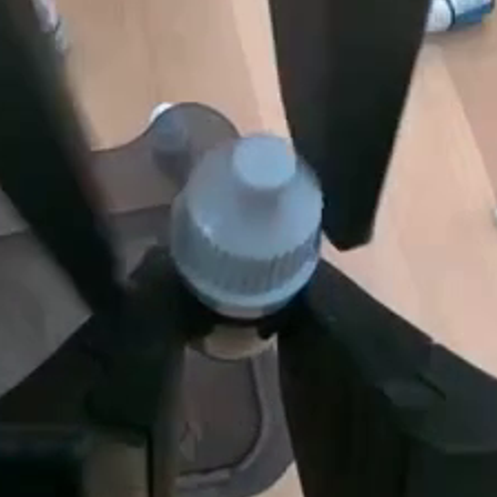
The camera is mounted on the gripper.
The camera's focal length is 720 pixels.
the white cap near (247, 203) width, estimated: 0.017 meters.
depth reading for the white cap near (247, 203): 0.079 meters.
